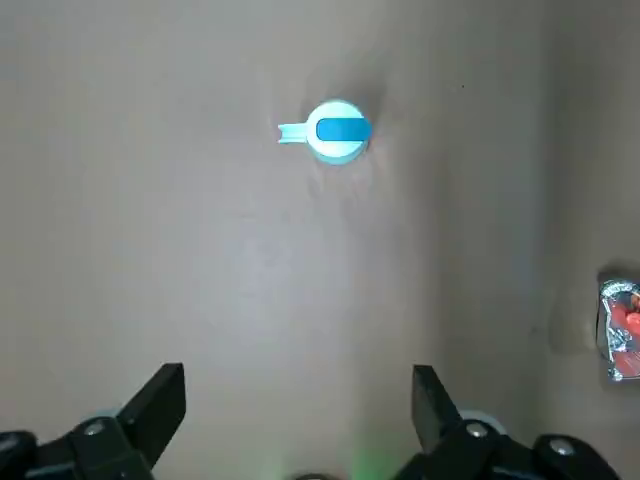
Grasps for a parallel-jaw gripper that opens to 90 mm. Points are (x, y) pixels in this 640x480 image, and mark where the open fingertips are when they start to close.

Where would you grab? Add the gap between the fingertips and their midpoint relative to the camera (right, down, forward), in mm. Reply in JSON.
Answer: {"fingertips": [[298, 136], [378, 128]], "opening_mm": 85, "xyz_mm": [17, -120, 411]}

